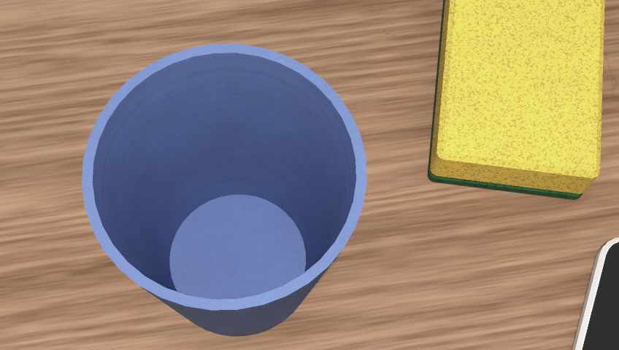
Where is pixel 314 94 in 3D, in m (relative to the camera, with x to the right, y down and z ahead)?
(0.002, -0.024, 0.302)

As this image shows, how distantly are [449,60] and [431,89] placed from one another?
27mm

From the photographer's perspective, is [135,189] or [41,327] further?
[41,327]

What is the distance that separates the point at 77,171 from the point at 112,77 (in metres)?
0.04

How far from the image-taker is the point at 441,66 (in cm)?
38.9

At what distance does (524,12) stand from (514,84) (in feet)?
0.10

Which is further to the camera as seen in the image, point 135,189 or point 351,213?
point 135,189

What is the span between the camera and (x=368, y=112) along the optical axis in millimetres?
402

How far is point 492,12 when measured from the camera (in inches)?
15.25

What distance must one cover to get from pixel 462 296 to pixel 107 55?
0.17 meters

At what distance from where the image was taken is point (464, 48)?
382 millimetres

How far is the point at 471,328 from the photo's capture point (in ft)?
1.22

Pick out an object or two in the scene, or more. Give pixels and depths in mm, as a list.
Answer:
- cup (225, 184): 375 mm

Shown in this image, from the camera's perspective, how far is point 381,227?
1.265ft

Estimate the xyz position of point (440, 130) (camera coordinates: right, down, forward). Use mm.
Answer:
(48, -16, 372)

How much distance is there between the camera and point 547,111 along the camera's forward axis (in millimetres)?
374

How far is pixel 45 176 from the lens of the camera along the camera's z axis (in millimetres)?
389

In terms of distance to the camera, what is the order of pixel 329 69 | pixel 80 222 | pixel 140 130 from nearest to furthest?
pixel 140 130, pixel 80 222, pixel 329 69
